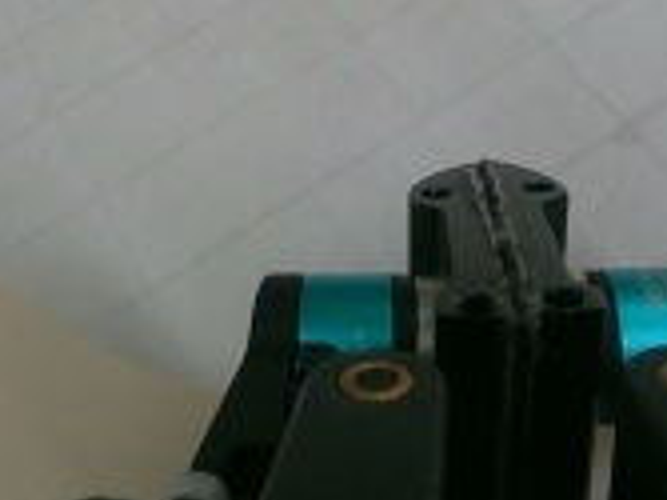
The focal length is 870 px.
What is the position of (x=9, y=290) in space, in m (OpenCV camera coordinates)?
(-0.045, 0.005, 0.126)

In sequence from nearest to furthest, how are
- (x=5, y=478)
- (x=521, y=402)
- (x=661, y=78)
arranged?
(x=521, y=402)
(x=5, y=478)
(x=661, y=78)

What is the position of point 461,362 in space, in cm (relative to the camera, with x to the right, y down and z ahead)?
(1.1, 1.0, 7.6)

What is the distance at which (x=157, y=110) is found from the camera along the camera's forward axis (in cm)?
14.2

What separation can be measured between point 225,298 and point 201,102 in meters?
0.035

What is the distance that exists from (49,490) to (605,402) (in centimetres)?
6.2

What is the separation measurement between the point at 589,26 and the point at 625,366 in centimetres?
7.7

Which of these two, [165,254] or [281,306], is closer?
[281,306]

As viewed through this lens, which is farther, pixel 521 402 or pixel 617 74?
pixel 617 74

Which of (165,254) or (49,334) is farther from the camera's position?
(165,254)

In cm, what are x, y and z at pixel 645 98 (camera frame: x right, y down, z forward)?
(4.6, -2.2, 12.4)

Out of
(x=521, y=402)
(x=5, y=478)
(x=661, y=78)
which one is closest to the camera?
(x=521, y=402)

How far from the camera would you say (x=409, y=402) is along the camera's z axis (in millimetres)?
67

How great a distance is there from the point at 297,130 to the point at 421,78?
0.069ft

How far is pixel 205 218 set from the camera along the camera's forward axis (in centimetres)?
13.2

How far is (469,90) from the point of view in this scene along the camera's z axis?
0.430 ft

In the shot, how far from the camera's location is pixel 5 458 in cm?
10.3

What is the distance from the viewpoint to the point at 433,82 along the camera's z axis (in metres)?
0.133

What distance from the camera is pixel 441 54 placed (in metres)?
0.135

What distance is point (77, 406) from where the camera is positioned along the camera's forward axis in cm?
10.3

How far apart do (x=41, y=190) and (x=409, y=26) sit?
64 millimetres

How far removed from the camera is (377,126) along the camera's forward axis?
5.19 inches

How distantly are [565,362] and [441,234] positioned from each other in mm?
22
